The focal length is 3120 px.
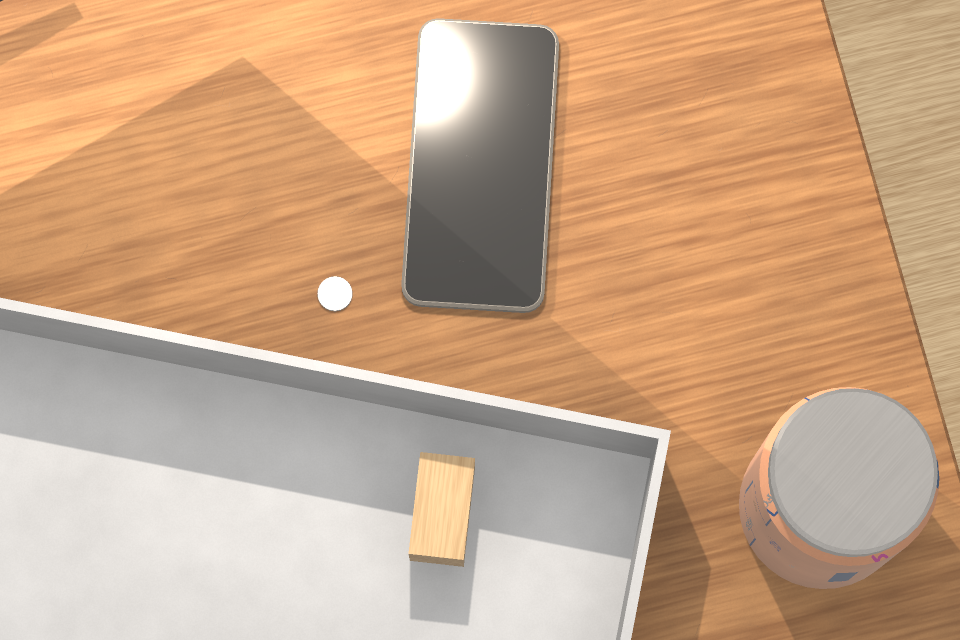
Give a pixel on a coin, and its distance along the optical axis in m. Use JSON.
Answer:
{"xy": [334, 293], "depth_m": 1.626}

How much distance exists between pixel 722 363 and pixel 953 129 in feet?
2.94

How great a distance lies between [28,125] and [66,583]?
0.798 ft

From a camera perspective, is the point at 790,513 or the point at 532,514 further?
the point at 532,514

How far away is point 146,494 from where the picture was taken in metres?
1.61

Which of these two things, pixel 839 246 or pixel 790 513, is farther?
pixel 839 246

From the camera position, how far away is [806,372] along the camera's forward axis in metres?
1.62

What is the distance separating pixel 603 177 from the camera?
163.9cm

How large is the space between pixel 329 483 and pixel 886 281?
30.9 cm

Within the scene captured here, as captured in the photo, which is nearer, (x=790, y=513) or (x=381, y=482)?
(x=790, y=513)

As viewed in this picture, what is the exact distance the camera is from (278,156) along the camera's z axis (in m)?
1.64

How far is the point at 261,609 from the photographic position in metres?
1.59

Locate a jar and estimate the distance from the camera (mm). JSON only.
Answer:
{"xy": [838, 488], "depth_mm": 1467}

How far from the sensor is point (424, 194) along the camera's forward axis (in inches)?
64.13

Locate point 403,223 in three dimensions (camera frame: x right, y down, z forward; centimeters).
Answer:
(-4.0, -5.1, 163.5)

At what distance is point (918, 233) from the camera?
2449mm

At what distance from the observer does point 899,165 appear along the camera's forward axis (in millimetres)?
2459

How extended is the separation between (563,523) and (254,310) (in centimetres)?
19.6

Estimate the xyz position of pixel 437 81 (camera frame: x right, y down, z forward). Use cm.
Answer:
(-2.2, -12.5, 164.0)
